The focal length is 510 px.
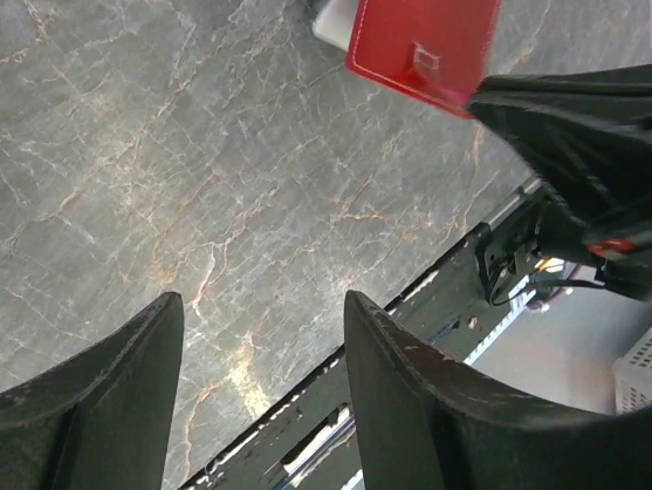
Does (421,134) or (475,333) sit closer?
(421,134)

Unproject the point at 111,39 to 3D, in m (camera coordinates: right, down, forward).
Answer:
(-0.107, -0.102, 0.238)

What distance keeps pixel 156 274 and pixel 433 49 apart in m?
0.20

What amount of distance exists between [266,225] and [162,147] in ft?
0.29

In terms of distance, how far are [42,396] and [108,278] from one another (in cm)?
21.0

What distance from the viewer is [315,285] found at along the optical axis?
36.7 cm

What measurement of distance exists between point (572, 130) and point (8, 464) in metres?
0.23

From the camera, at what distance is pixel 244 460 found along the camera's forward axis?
1.181 ft

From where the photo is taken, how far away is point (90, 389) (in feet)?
0.24

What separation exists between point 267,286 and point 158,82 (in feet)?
0.48

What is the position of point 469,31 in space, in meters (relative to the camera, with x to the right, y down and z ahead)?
(0.083, -0.125, 0.303)

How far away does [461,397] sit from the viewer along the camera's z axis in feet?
0.24

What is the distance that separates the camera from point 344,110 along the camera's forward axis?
0.35 m

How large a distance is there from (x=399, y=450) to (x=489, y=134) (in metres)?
0.42

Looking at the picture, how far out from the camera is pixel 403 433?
84 mm

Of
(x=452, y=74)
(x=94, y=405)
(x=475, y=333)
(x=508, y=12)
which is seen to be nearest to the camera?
(x=94, y=405)

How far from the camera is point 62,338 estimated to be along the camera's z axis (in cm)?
25.6

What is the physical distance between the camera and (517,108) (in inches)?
9.17

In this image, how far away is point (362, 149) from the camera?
36.6 cm

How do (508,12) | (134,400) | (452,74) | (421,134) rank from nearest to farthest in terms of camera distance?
(134,400), (452,74), (421,134), (508,12)

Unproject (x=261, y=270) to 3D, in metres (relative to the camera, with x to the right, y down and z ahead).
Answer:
(-0.043, 0.016, 0.332)

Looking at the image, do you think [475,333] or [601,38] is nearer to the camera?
[475,333]

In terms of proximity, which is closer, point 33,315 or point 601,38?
point 33,315
